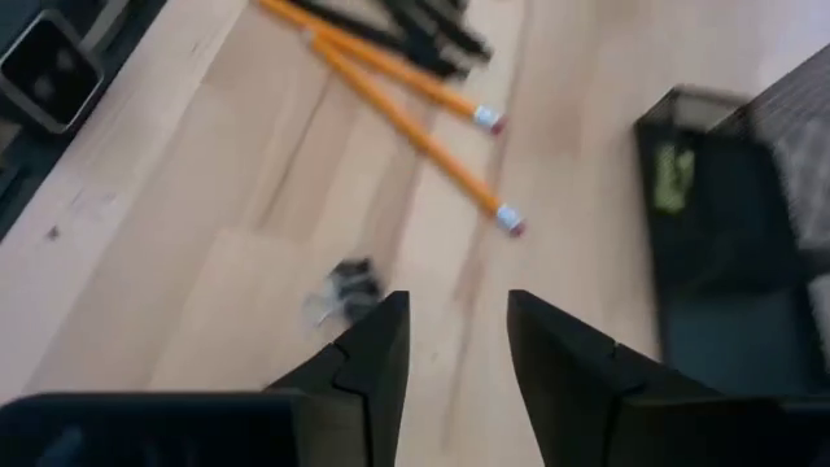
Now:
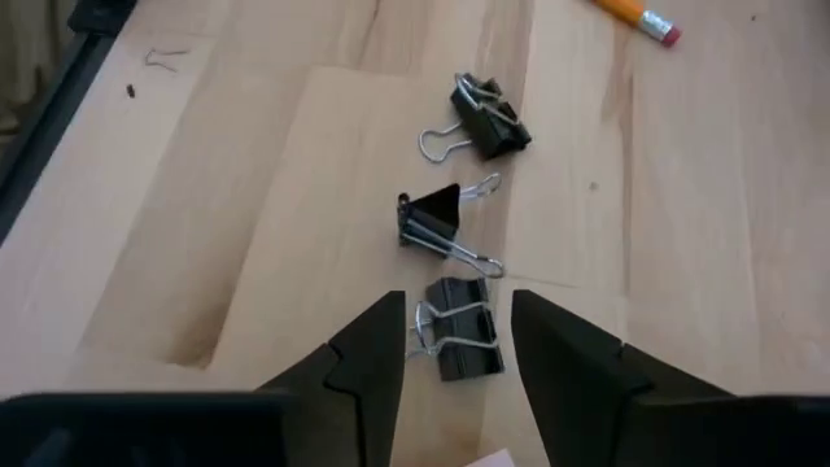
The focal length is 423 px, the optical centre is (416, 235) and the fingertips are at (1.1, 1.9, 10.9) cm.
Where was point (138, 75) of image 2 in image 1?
[62, 218]
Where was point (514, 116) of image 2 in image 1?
[380, 292]
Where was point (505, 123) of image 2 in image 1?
[371, 300]
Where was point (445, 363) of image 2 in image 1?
out of view
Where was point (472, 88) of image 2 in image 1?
[348, 271]
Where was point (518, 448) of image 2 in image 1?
out of view
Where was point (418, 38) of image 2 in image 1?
[314, 211]
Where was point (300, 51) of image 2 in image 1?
[212, 211]
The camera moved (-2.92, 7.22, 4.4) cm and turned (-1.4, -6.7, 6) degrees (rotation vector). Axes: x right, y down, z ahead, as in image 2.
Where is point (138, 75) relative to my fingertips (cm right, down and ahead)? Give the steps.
In image 1: (62, 218)
Lens distortion: small
Corrected for the turn = (62, 218) rotated by (1.4, 6.7, -6) degrees = (138, 241)
Shift in y = 241 − 75 = 166 px
Pixels from centre = 241 − 235 = 6 px
Depth = (focal length × move down − pixels from centre × move ahead) ÷ shift = (423 × 7.22 − 6 × 4.4) ÷ 166 = (3054.06 − 26.4) ÷ 166 = 3027.66 ÷ 166 = 18.2 cm
Right of the camera = (x − centre x) × depth ÷ focal length = (138 − 416) × 18.2 ÷ 423 = -12.0 cm
Down from the camera = (y − centre y) × depth ÷ focal length = (75 − 235) × 18.2 ÷ 423 = -6.9 cm
Offset = (right, down, depth) − fingertips = (-12.0, -6.9, 18.2) − (1.1, 1.9, 10.9) = (-13.1, -8.8, 7.3) cm
Is that point where the fingertips would close? no
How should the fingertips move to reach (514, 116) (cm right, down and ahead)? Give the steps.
In image 1: (380, 292)
Lens distortion: small
Corrected for the turn = (380, 292) rotated by (1.4, 6.7, -6) degrees = (435, 282)
Shift in y = 282 − 116 = 166 px
Pixels from centre = 282 − 235 = 47 px
Depth = (focal length × move down − pixels from centre × move ahead) ÷ shift = (423 × 7.22 − 47 × 4.4) ÷ 166 = (3054.06 − 206.8) ÷ 166 = 2847.26 ÷ 166 = 17.2 cm
Right of the camera = (x − centre x) × depth ÷ focal length = (514 − 416) × 17.2 ÷ 423 = 4.0 cm
Down from the camera = (y − centre y) × depth ÷ focal length = (116 − 235) × 17.2 ÷ 423 = -4.8 cm
Offset = (right, down, depth) − fingertips = (4.0, -4.8, 17.2) − (1.1, 1.9, 10.9) = (2.9, -6.7, 6.3) cm
Is that point where the fingertips would close? no
